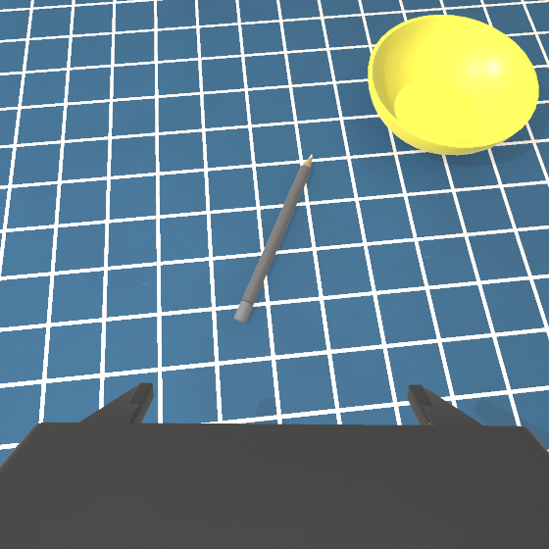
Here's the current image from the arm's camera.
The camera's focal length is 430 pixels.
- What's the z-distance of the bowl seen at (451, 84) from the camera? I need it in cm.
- 35.2 centimeters
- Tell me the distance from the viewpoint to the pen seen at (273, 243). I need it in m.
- 0.299 meters
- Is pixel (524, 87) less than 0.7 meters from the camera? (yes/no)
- yes
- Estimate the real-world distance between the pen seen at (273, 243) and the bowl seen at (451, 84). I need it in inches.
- 8.1 inches
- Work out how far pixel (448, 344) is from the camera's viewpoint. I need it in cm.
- 28.4 centimeters
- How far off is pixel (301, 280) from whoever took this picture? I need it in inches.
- 11.8 inches
